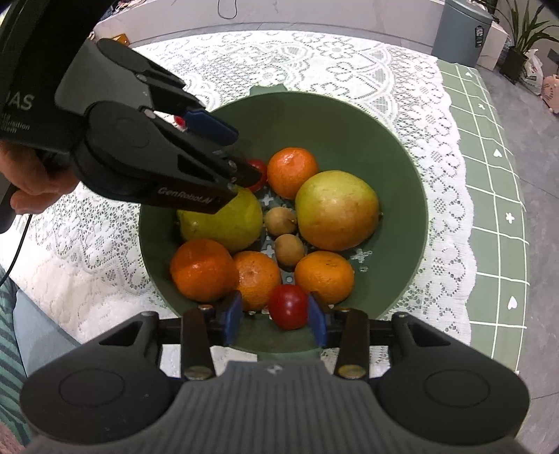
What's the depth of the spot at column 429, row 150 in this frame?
roughly 25.8cm
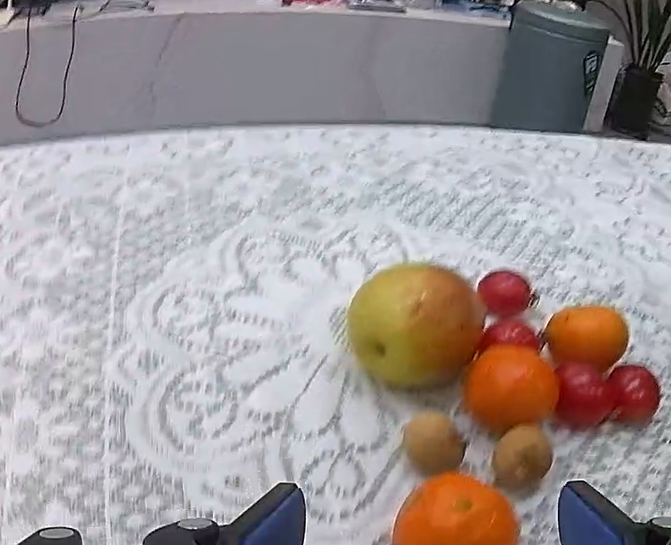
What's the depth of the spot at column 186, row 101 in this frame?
roughly 155.7cm
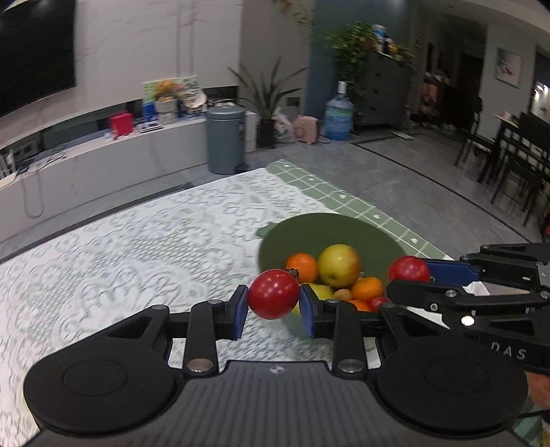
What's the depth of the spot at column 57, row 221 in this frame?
roughly 109.3cm
